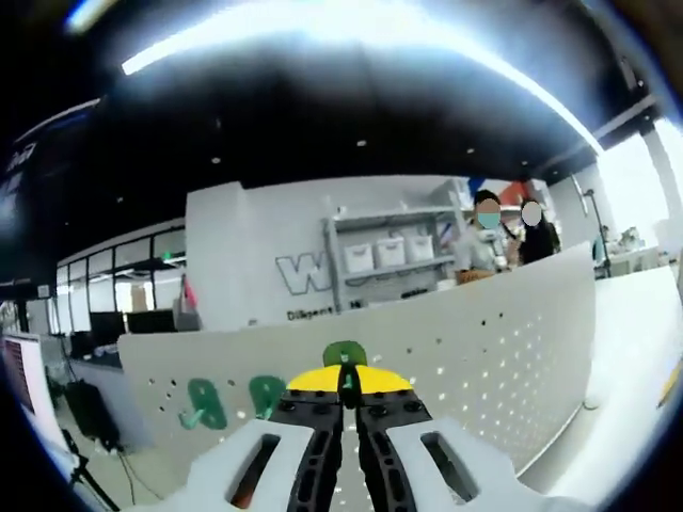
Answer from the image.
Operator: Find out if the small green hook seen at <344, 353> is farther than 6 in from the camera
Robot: No
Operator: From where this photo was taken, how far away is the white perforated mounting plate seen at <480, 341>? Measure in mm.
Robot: Roughly 163 mm
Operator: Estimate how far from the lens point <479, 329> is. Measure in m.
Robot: Roughly 0.165 m
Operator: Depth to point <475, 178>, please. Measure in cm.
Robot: Roughly 321.7 cm
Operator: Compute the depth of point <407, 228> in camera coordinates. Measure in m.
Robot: Roughly 2.875 m
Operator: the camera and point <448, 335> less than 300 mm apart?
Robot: Yes
